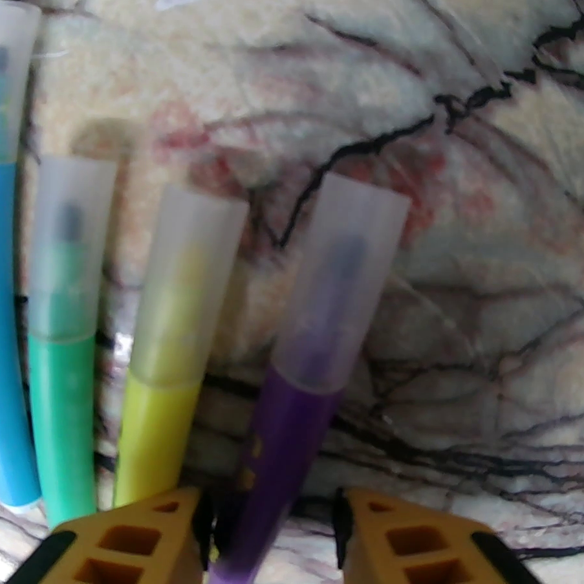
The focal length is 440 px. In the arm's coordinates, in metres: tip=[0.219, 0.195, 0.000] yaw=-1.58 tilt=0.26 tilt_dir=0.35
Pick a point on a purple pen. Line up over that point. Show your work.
Purple pen: at (290, 427)
Spot straight below the gripper: (285, 472)
Gap right in the picture ≈ 0.002 m
Gap up in the picture ≈ 0.021 m
Picture right, in the arm's axes = (cos(yaw), sin(yaw)) = (cos(-1.58), sin(-1.58)) = (-0.009, -1.000)
Picture up, in the arm's axes = (-sin(yaw), cos(yaw)) = (1.000, -0.009)
Move = gap right × picture right + gap up × picture up = 0.002 × (-0.009, -1.000) + 0.021 × (1.000, -0.009) = (0.021, -0.002) m
New position = tip + move = (0.219, 0.195) + (0.021, -0.002) = (0.240, 0.193) m
Length of the move = √(0.021² + (-0.002)²) = 0.021 m
Lined up before moving (within 0.02 m)? 0.021 ≥ 0.02, so no
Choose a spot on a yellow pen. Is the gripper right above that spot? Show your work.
Yellow pen: at (160, 427)
Spot straight below the gripper: (285, 472)
Gap right in the picture ≈ -0.023 m
Gap up in the picture ≈ 0.018 m
Picture right, in the arm's axes = (cos(yaw), sin(yaw)) = (cos(-1.58), sin(-1.58)) = (-0.009, -1.000)
Picture up, in the arm's axes = (-sin(yaw), cos(yaw)) = (1.000, -0.009)
Move = gap right × picture right + gap up × picture up = -0.023 × (-0.009, -1.000) + 0.018 × (1.000, -0.009) = (0.018, 0.023) m
New position = tip + move = (0.219, 0.195) + (0.018, 0.023) = (0.237, 0.218) m
Length of the move = √(0.018² + 0.023²) = 0.029 m
Lined up (within 0.02 m)? 0.029 ≥ 0.02, so no
